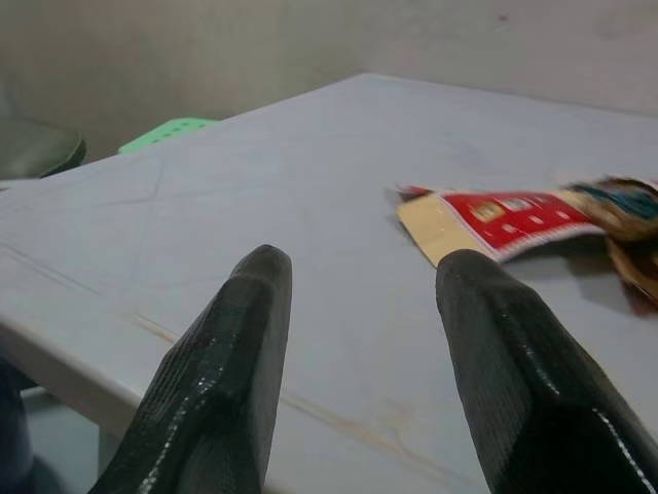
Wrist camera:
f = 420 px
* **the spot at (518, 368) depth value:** 0.061m
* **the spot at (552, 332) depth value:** 0.065m
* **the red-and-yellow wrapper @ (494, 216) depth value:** 0.285m
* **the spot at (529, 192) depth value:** 0.314m
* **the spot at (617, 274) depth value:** 0.269m
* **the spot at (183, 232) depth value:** 0.293m
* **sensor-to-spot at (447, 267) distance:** 0.098m
